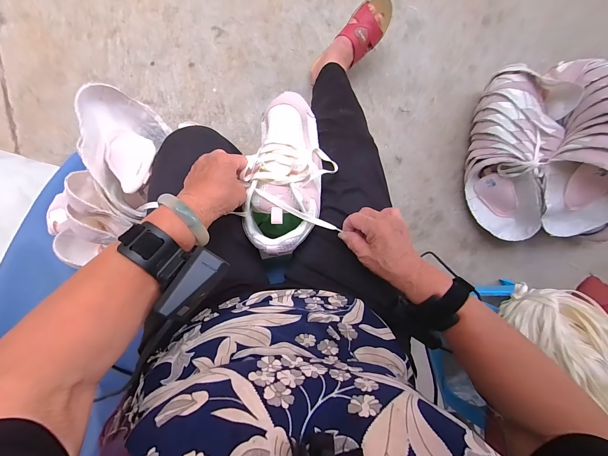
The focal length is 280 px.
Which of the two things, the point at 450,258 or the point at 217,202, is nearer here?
the point at 217,202

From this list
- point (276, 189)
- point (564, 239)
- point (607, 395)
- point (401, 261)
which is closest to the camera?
point (401, 261)

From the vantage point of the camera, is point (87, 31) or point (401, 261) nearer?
point (401, 261)

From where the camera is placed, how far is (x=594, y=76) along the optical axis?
24.89 inches

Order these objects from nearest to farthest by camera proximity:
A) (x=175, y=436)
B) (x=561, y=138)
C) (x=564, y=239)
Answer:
(x=175, y=436), (x=561, y=138), (x=564, y=239)

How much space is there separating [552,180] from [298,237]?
68.4 cm

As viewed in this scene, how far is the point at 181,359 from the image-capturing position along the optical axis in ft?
0.955

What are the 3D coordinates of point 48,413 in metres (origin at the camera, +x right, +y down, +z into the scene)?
(-0.173, 0.126, 0.187)

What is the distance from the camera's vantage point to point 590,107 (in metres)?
0.625

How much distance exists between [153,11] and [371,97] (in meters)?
0.618

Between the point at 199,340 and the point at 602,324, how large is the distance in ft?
2.073

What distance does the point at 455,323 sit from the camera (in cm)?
29.7

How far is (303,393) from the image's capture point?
0.713 ft

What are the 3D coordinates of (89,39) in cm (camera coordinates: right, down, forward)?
(-54.6, -47.9, 70.2)

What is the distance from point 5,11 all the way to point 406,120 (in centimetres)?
106.7

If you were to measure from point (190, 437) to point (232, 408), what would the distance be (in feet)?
0.096

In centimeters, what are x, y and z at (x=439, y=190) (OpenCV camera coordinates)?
(39.4, -11.0, 80.5)

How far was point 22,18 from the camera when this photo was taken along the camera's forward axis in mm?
687

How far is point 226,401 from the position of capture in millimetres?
196

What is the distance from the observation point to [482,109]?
73.6 cm

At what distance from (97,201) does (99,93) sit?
164mm

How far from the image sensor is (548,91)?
66.8 centimetres

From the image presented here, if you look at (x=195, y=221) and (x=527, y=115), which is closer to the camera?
(x=195, y=221)
